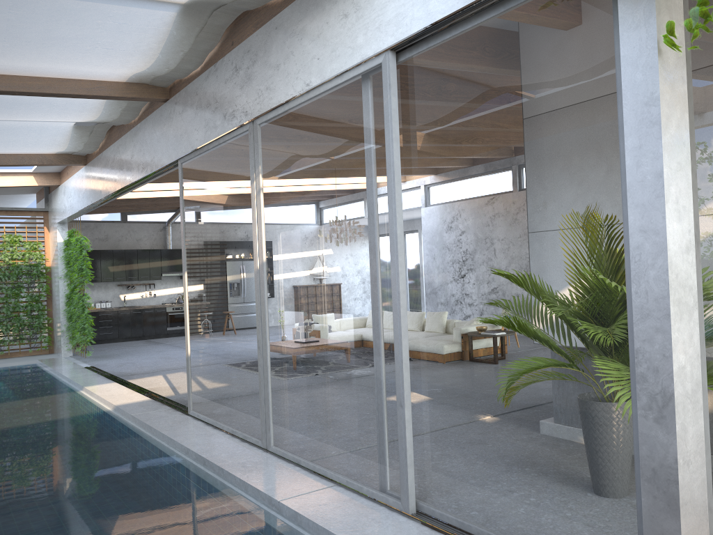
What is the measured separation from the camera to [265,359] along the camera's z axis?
5.06m

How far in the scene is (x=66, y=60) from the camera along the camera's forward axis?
554 centimetres

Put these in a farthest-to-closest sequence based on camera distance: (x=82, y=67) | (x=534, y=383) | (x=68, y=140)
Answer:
(x=68, y=140) → (x=82, y=67) → (x=534, y=383)

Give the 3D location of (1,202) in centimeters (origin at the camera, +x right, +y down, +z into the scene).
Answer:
(-739, -136, 1286)

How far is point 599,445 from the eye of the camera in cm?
267

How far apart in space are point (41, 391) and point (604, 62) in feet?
28.9

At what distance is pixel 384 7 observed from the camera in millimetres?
3640

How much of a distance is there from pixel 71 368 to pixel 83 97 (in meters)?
6.02

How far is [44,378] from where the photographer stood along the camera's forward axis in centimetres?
1011

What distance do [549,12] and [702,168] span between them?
38.0 inches

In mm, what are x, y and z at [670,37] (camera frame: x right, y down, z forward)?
(1207, -883, 2371)

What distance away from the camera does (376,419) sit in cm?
385

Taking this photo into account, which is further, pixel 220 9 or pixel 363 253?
pixel 220 9

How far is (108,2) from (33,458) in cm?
387

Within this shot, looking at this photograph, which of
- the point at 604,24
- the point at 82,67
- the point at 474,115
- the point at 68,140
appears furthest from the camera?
the point at 68,140

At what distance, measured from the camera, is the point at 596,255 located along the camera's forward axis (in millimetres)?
2654

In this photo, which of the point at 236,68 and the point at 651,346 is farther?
the point at 236,68

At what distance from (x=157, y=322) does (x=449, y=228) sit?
13.6 meters

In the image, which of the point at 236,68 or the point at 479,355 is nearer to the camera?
the point at 479,355

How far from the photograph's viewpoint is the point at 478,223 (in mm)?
3212

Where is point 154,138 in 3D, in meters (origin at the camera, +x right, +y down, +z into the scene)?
(-2.36, -1.51, 7.23)

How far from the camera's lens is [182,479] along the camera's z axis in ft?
15.2

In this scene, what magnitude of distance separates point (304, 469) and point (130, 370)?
659 centimetres
